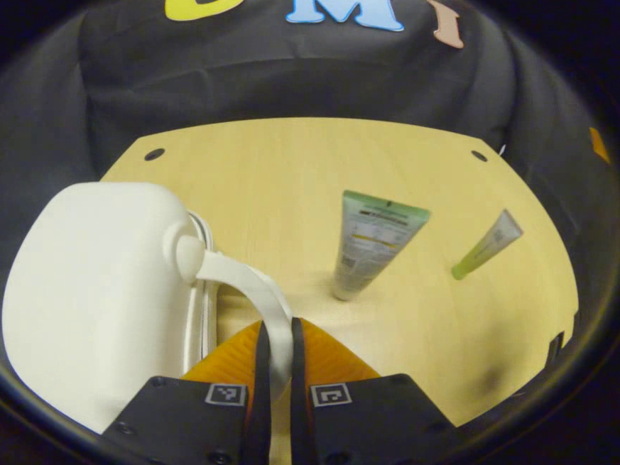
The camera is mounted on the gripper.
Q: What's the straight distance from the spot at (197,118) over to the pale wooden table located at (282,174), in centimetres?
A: around 60.9 centimetres
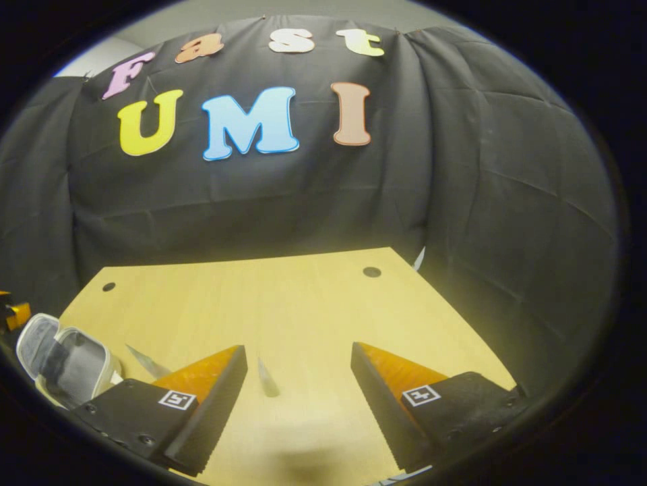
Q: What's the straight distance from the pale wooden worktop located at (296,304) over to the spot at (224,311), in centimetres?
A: around 16.9 centimetres
